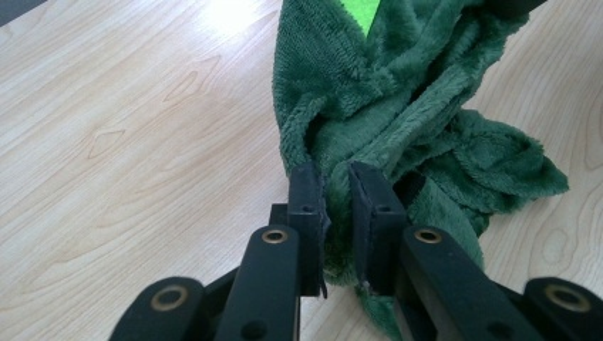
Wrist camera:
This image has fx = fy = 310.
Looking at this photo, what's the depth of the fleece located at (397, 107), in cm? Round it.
10
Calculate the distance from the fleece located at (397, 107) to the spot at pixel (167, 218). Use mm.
165
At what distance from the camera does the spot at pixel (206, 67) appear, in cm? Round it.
26
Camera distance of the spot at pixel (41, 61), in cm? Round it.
27
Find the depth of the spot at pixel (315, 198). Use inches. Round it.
3
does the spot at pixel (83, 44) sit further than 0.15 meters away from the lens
yep
